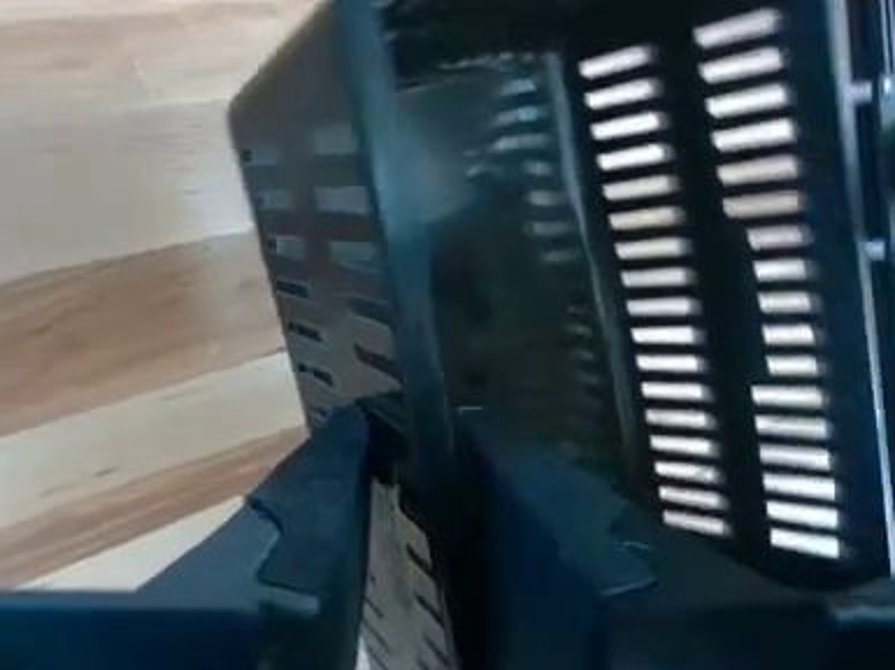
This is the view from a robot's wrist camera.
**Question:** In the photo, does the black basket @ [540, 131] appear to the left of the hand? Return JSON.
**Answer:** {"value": false}

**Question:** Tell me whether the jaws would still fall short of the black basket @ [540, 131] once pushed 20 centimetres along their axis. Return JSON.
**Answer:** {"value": false}

